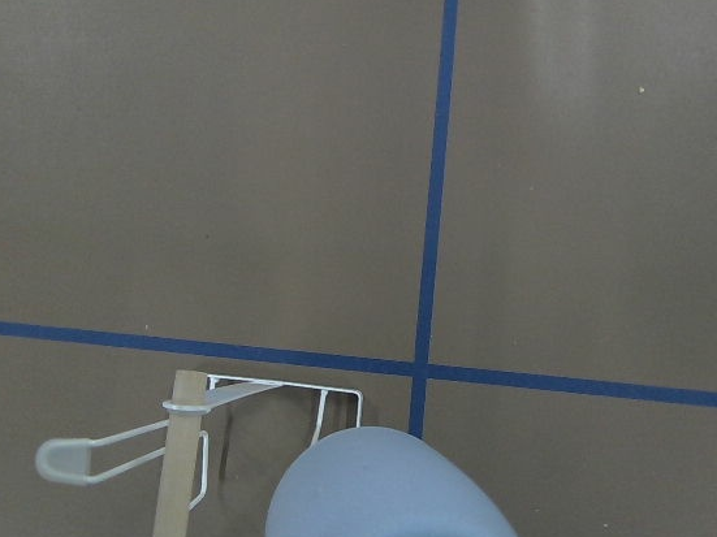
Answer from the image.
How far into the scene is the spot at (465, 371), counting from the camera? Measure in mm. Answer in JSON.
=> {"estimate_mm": 419}
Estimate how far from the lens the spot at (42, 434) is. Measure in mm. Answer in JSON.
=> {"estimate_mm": 441}
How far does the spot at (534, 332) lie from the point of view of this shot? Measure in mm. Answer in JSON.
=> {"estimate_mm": 418}
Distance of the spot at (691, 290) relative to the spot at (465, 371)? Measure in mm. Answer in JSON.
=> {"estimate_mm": 164}
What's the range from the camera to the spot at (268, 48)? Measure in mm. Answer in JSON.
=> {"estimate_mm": 463}
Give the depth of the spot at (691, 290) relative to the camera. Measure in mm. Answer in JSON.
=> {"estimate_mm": 412}
